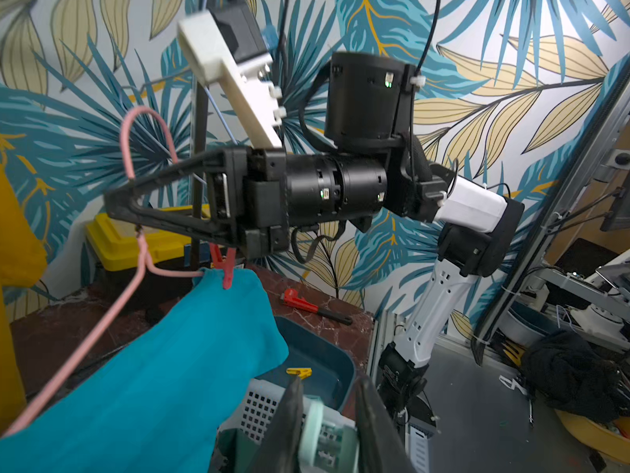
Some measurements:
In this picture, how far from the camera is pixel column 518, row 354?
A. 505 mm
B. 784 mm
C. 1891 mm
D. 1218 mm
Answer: B.
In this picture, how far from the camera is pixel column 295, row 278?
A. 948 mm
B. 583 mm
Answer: A.
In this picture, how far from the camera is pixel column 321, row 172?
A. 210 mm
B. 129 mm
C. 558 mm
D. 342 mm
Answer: A.
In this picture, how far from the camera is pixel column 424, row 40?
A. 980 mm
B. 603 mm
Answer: B.
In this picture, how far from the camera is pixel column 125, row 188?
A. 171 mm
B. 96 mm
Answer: A.
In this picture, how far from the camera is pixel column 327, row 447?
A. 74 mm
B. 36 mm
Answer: A.
